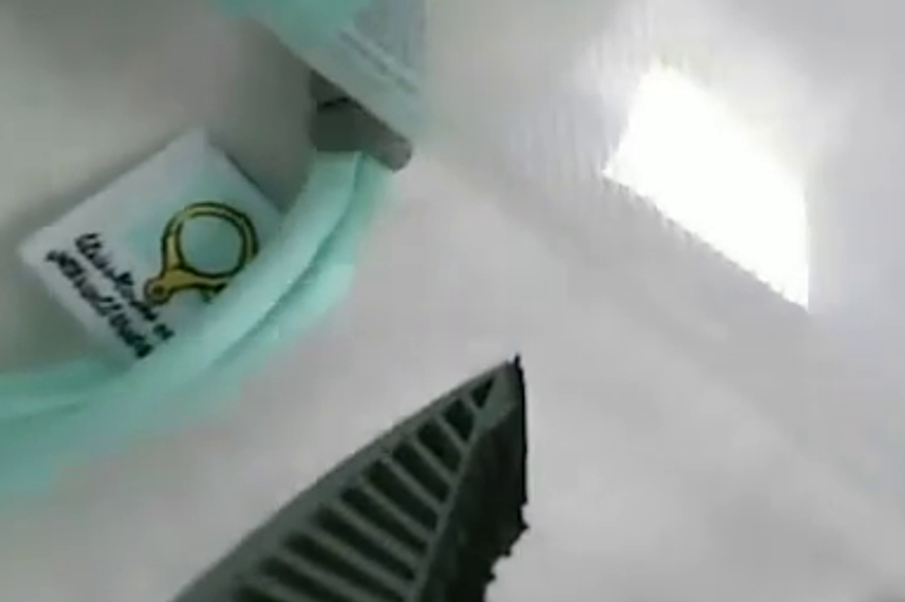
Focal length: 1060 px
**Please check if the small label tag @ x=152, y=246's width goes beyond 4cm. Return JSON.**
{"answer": false}

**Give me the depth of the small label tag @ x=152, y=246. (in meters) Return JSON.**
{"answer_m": 0.146}

